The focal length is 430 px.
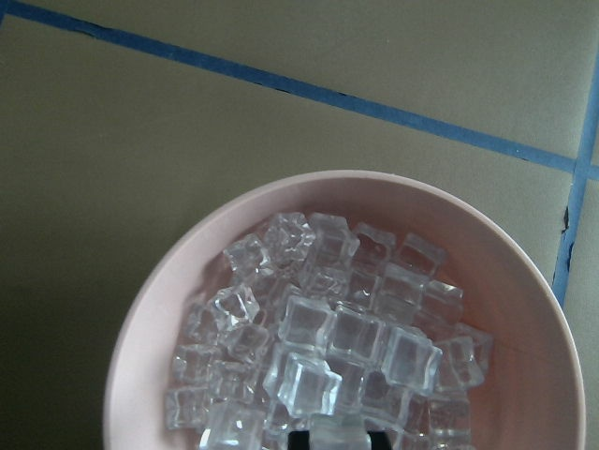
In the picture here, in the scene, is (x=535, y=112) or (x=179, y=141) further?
(x=535, y=112)

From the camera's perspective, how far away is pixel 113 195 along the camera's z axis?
0.300 metres

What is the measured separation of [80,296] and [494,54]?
346 millimetres

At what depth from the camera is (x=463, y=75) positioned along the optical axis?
0.325 m

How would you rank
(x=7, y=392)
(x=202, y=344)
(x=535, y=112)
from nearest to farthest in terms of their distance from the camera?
1. (x=202, y=344)
2. (x=7, y=392)
3. (x=535, y=112)

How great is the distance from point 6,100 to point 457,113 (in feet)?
1.061

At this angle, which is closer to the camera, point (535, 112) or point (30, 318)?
point (30, 318)

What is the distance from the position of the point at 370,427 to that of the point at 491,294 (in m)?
0.101

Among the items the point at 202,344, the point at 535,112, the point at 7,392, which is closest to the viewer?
the point at 202,344

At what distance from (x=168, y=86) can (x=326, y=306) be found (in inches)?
7.56

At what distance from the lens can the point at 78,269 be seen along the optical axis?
294mm

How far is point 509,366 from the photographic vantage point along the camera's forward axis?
0.251 m

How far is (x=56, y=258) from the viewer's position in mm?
294

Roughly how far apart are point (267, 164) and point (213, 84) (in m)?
0.070

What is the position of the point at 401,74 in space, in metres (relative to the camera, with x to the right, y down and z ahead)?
(0.075, -0.111, 0.322)

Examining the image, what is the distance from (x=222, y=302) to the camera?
0.239 metres

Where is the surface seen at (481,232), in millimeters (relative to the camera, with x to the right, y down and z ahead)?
(93, 4, 222)

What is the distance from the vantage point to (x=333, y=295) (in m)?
0.246

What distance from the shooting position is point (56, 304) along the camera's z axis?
291 mm

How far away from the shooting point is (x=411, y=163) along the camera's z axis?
12.41 inches

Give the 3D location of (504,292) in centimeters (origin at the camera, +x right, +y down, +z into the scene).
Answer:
(11.2, 3.7, 23.7)

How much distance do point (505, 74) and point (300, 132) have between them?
0.163 metres
